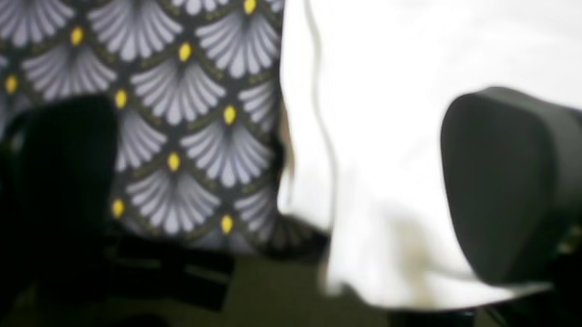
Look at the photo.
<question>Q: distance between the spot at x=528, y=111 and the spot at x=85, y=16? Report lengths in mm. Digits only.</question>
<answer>142</answer>
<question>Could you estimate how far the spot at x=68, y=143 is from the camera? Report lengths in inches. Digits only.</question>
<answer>3</answer>
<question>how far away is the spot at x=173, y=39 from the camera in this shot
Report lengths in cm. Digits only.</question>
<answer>15</answer>
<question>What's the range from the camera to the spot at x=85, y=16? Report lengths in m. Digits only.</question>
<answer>0.15</answer>
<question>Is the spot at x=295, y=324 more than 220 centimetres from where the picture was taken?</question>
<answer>no</answer>
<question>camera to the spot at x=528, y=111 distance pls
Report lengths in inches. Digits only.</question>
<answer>3</answer>
